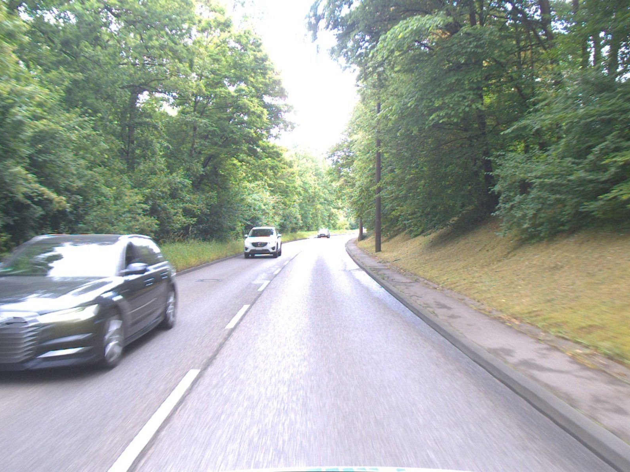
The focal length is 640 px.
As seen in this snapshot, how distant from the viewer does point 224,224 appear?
130 feet

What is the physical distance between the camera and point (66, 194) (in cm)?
1576

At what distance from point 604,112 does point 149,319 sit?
9672mm

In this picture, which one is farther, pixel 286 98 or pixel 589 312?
pixel 286 98

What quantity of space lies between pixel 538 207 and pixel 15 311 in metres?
12.3

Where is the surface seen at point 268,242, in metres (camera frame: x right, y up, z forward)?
(-2.59, -0.32, 35.68)

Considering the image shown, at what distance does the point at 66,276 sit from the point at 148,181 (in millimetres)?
18637

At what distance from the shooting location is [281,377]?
6838 millimetres

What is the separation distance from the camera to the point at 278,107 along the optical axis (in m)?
38.8

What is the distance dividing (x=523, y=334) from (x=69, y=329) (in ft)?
19.0

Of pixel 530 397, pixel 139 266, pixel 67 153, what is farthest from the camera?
pixel 67 153

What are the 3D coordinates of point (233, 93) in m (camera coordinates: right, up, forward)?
(-4.30, 7.16, 33.56)

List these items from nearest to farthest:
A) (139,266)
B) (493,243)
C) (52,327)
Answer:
(52,327) < (139,266) < (493,243)

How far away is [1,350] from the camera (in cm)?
710

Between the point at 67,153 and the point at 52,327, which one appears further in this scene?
the point at 67,153

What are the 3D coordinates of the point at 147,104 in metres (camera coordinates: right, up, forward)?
(-8.80, 6.61, 33.45)

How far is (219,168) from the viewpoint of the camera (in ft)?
135

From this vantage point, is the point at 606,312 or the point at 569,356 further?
the point at 606,312

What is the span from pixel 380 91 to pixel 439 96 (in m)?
9.58

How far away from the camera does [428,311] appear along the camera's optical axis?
11345 mm

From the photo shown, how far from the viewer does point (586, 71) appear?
13.7m

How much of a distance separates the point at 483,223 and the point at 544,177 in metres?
10.0

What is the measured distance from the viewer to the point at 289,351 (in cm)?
827
